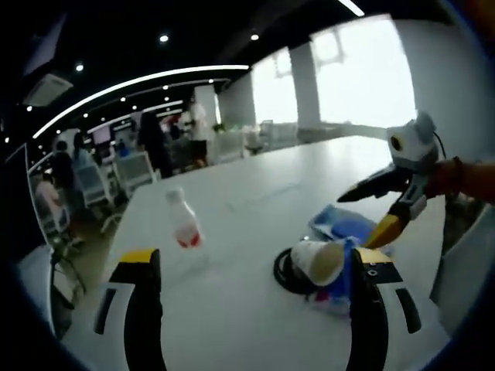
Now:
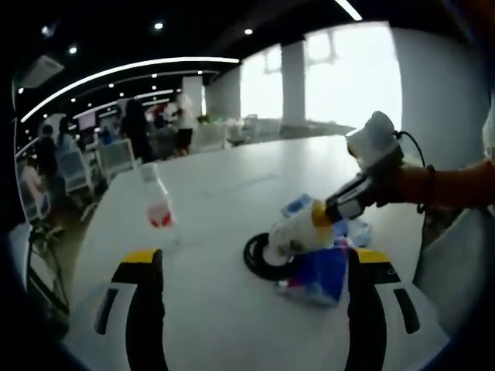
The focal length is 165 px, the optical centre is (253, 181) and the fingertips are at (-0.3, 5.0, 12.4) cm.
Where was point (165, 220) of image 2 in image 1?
[193, 241]
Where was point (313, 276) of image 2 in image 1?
[341, 288]
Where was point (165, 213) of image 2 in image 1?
[193, 234]
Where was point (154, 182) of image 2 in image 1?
[179, 203]
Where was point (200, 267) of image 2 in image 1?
[231, 284]
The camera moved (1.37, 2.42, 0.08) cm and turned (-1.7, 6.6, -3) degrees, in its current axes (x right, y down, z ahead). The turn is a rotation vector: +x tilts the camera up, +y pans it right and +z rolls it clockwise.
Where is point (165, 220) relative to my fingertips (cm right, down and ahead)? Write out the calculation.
In image 1: (193, 241)
Lens distortion: noticeable, but triangulation still works here
Corrected for the turn = (193, 241) rotated by (1.7, -6.6, 3) degrees = (168, 235)
Disparity in y = 235 - 220 = 15 px
Pixels from centre = 235 - 181 = 54 px
Depth = (focal length * move down - pixels from centre * move ahead) / disparity = (165 * 2.42 - 54 * 0.08) / 15 = (399.3 - 4.32) / 15 = 394.98 / 15 = 26.3 cm
Right of the camera: about -16.2 cm
Down from the camera: about 7.1 cm
Offset = (right, down, depth) - fingertips = (-16.2, 7.1, 26.3) - (-0.3, 5.0, 12.4) = (-15.9, 2.1, 13.9) cm
If I closed now, would that point be between the fingertips? no
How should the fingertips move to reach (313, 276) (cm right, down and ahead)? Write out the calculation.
In image 1: (341, 288)
Lens distortion: too large to triangulate
Estimated depth: about 20.1 cm
Right of the camera: about 8.8 cm
Down from the camera: about 13.9 cm
Offset = (right, down, depth) - fingertips = (8.8, 13.9, 20.1) - (-0.3, 5.0, 12.4) = (9.1, 8.9, 7.7) cm
If I closed now, would that point be between the fingertips? no
